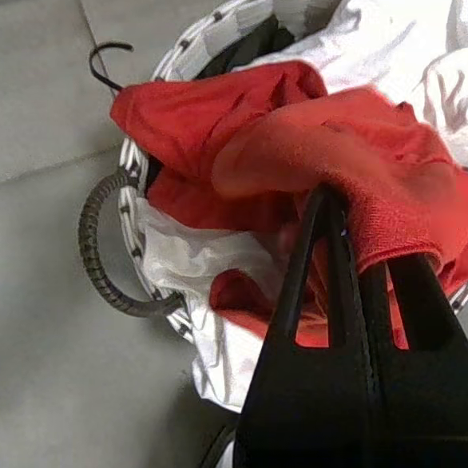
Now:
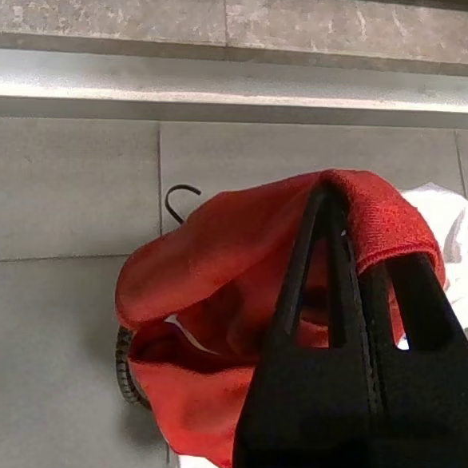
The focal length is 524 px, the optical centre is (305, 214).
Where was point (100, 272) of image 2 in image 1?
[71, 181]
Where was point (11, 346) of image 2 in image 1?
[6, 282]
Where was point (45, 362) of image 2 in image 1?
[48, 289]
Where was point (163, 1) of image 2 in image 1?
out of view
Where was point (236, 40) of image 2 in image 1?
out of view
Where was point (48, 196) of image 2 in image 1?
out of view
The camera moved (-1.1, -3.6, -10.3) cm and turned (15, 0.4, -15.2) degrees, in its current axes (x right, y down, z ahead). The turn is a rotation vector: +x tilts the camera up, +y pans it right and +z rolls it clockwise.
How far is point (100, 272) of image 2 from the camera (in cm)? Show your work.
In image 1: (71, 181)
Lens distortion: small
Corrected for the turn = (71, 181) rotated by (-15, -0.4, 15.2) degrees = (65, 256)
Disparity in x = 65 − 100 = -35 px
Pixels from centre = 65 − 305 = -240 px
Depth = (focal length × move right − pixels from centre × move ahead) ÷ disparity = (524 × (-1.1) − (-240) × (-10.3)) ÷ (-35) = (-576.4 − 2472) ÷ (-35) = -3048.4 ÷ (-35) = 87.1 cm
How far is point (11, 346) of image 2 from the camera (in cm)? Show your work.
In image 1: (6, 282)
Lens distortion: small
Corrected for the turn = (6, 282) rotated by (-15, -0.4, 15.2) degrees = (-41, 340)
Disparity in x = -41 − 11 = -52 px
Pixels from centre = -41 − 305 = -346 px
Depth = (focal length × move right − pixels from centre × move ahead) ÷ disparity = (524 × (-1.1) − (-346) × (-10.3)) ÷ (-52) = (-576.4 − 3563.8) ÷ (-52) = -4140.2 ÷ (-52) = 79.6 cm
